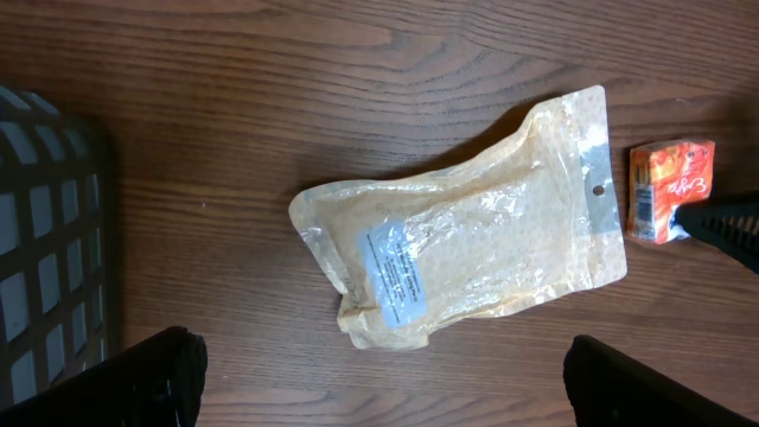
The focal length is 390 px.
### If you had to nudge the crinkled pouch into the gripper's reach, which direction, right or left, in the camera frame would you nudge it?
left

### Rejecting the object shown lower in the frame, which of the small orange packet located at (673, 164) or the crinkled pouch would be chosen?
the small orange packet

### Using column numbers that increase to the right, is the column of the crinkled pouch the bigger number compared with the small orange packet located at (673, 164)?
no

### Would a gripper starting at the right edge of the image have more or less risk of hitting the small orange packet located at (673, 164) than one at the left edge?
more

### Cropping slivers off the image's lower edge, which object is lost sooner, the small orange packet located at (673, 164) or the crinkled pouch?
the crinkled pouch

